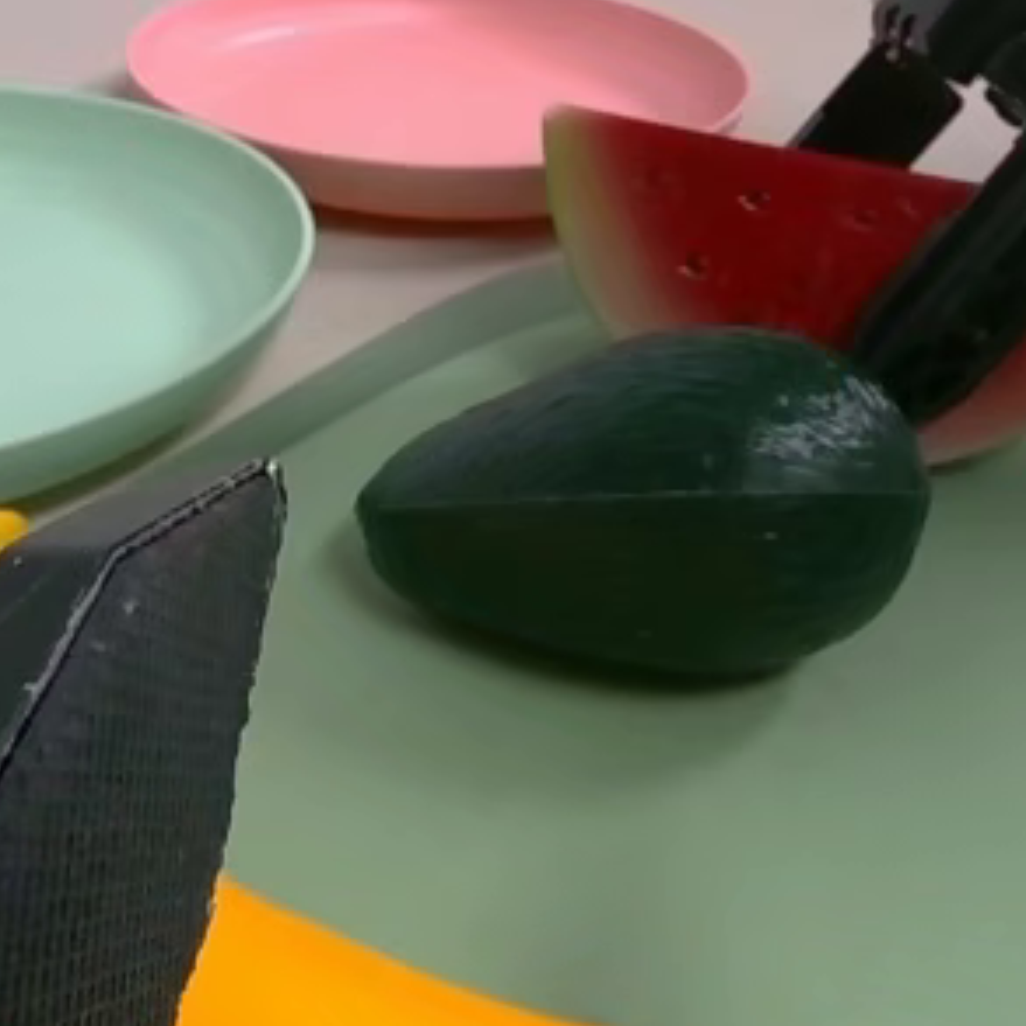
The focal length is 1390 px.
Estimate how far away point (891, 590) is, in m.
0.222
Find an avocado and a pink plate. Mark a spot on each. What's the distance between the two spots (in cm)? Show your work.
Avocado: pixel (695, 502), depth ~ 20.5 cm
Pink plate: pixel (470, 61), depth ~ 49.5 cm
Offset across the image ~ 14.9 cm
Depth offset = 49.5 - 20.5 = 29.0 cm
Straight-line distance = sqrt(offset across the image**2 + depth offset**2) = sqrt(14.9**2 + 29.0**2) = 32.6 cm
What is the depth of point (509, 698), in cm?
21.6
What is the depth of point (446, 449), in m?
0.217
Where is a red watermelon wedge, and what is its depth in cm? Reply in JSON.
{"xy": [688, 229], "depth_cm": 27.1}
